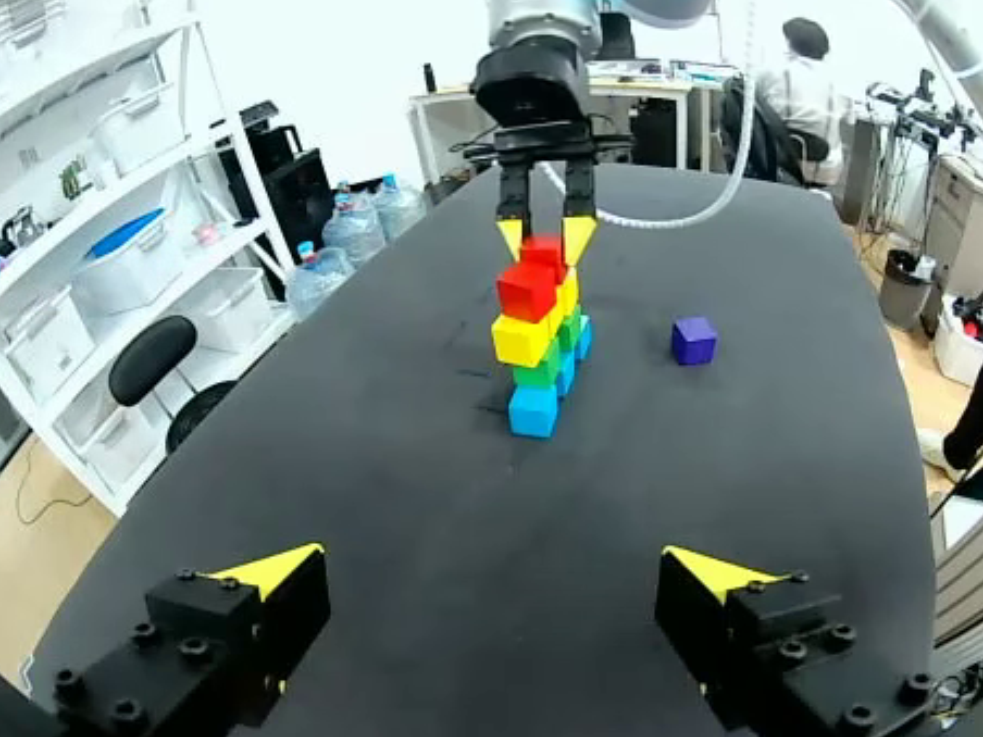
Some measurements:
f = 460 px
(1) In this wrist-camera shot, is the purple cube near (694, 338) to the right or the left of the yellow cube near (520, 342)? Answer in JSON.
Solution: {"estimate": "right"}
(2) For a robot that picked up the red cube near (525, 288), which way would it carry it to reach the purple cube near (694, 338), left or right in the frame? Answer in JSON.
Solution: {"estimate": "right"}
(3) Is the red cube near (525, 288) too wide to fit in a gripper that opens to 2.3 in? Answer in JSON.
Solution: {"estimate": false}
